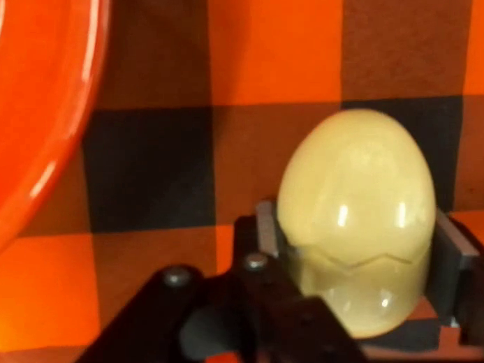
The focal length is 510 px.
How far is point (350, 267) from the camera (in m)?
0.145
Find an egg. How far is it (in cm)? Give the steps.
Position in the image: (355, 202)
Edges: (279, 223), (434, 223)
Span in pixels = 434 − 279 = 155 px
Physical span ≈ 4.5 cm
Distance from the camera = focal length × physical span ÷ span in pixels = 510 × 4.5 ÷ 155 = 14.8 cm
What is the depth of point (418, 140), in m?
0.167
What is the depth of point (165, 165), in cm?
16.3
